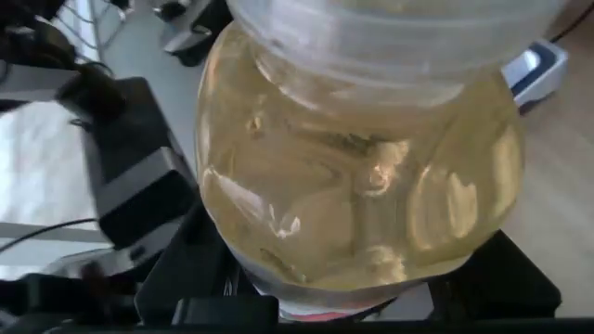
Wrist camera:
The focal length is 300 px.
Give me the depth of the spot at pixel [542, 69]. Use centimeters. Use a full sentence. The camera is separated from the spot at pixel [542, 69] by 31.8cm.
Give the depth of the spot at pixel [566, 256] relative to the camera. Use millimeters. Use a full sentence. From where the picture was taken, the spot at pixel [566, 256] is about 299mm away.
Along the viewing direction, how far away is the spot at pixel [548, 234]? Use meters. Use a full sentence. The distance between the lens and the spot at pixel [548, 234] is 0.310m.
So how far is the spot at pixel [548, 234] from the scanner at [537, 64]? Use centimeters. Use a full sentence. From the spot at pixel [548, 234] to the scanner at [537, 64] it is 18.0cm.
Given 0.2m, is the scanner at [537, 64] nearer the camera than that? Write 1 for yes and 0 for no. 0
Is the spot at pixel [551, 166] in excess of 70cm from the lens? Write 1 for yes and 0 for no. 0
